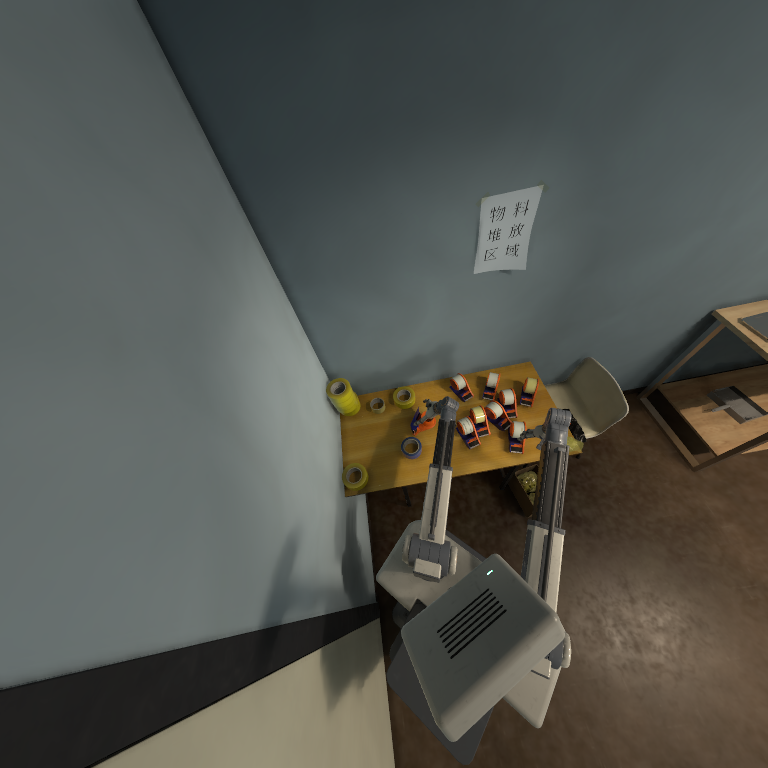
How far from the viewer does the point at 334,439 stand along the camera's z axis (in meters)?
1.53

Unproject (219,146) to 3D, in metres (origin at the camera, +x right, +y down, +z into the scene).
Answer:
(-0.445, -0.643, 0.794)

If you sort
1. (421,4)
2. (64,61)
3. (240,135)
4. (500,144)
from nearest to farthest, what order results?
1. (64,61)
2. (421,4)
3. (240,135)
4. (500,144)

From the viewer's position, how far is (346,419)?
175.1cm

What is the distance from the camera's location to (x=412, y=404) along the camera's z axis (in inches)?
68.11

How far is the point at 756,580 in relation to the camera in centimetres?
162.9

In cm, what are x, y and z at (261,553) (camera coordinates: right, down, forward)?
(-27.0, 37.4, 64.8)

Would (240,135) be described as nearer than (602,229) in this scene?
Yes

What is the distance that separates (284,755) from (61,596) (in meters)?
0.62

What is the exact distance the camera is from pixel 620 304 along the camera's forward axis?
1.51 m

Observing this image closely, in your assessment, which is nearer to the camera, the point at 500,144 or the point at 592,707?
the point at 500,144

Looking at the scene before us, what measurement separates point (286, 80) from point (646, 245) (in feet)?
4.78

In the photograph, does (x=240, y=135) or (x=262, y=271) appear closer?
(x=240, y=135)

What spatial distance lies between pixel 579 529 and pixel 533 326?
136.0 cm

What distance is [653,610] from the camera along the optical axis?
5.311ft

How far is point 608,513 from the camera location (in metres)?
1.91

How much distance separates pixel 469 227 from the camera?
107.2 centimetres

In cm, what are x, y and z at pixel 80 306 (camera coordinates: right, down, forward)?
(-37.3, -9.5, 36.1)

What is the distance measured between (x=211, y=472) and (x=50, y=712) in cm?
30.8

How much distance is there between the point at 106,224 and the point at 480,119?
3.074 ft

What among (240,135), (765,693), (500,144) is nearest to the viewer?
(240,135)

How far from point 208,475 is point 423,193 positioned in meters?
1.00

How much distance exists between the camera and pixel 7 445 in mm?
270
